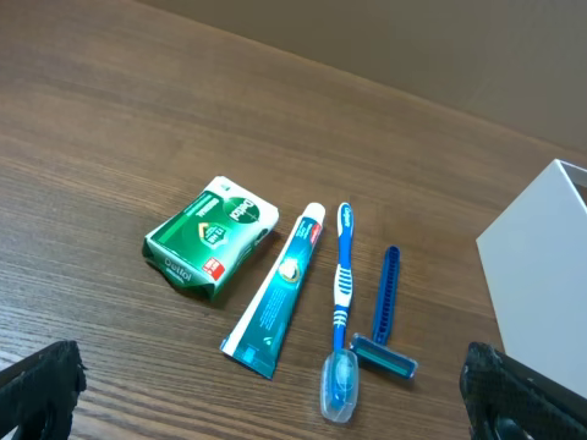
tool tip to the blue toothbrush near (341, 368) along axis (cm) = 10
alignment offset from the gripper axis to the blue toothbrush near (341, 368) (cm; use signs: + is left and down) = [-4, +11]
the toothpaste tube near (252, 344) approach depth from the jaw tips (cm) = 11
the toothpaste tube near (252, 344) left/right of gripper = left
